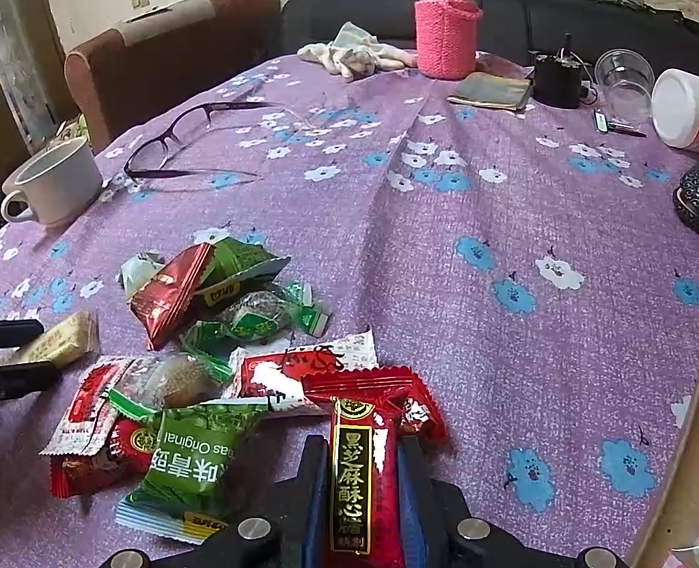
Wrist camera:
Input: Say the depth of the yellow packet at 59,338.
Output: Around 8.2in.
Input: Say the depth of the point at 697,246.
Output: Around 8.4in.
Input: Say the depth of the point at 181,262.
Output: Around 7.7in.
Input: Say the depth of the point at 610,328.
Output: Around 7.0in.
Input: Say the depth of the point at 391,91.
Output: Around 18.3in.
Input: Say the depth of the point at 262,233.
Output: Around 10.7in.
